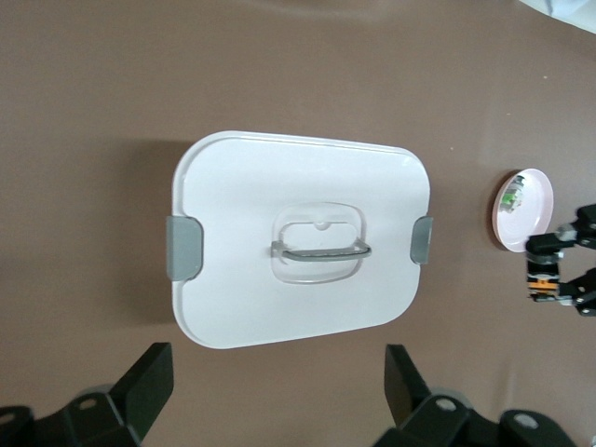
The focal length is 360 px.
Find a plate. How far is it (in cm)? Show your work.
Location: (522, 209)
Edge pixels: (522, 170), (522, 251)
Apparent size = 251 - 170 = 81 px
Physical size ≈ 17.9 cm
Distance = focal length * physical size / apparent size = 360 * 17.9 / 81 = 79.6 cm
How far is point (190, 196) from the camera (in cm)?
34.9
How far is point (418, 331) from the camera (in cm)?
72.5
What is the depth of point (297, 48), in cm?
52.0
